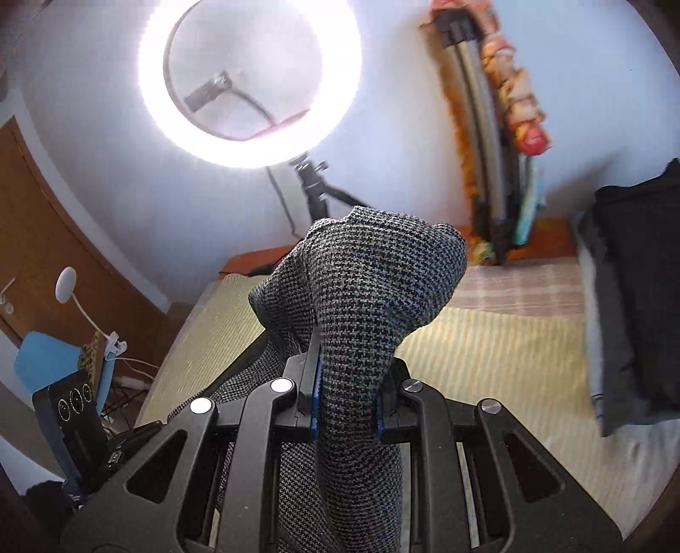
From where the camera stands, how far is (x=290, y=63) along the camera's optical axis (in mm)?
213

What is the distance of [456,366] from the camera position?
226mm

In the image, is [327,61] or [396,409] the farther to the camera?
[327,61]

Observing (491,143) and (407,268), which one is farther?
(491,143)

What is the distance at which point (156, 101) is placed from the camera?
0.196 m

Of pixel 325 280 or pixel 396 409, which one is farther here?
pixel 325 280

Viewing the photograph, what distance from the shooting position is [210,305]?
532 mm

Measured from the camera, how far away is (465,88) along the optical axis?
0.574 ft

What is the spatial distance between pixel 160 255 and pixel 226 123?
2.843ft

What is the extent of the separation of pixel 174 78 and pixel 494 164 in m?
0.371

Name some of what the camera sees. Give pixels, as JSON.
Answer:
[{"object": "lit ring light", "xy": [251, 81]}, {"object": "wooden door", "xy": [51, 255]}]

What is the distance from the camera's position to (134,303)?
1.184 metres

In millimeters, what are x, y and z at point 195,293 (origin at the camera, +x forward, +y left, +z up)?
(1043, 657, -107)

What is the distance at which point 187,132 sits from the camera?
0.785 ft

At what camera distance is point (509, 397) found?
0.583ft

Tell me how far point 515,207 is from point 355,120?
0.684ft

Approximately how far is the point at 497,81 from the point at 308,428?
10.07 inches

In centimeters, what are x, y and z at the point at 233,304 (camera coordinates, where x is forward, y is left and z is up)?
(48.1, 21.3, -6.8)
